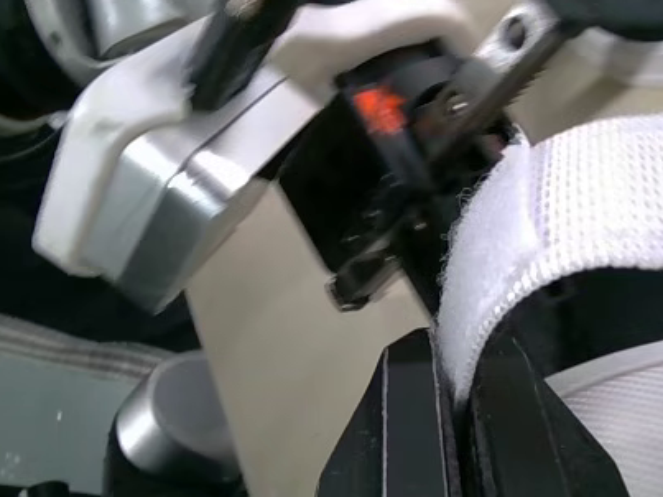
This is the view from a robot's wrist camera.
1. Which is closest to the camera between point <81, 361> and point <436, 165>?
point <436, 165>
2. point <334, 83> further from lens than the white strap at <652, 195>
yes
3. I want to know how far point <255, 430> is from the camera. Give it in centimetres.
26.4
4. depth from camera for point <619, 428>
Give it in centimetres.
10.0
5. Need the closer of point <412, 274> and point <484, 418> to the camera.
point <484, 418>
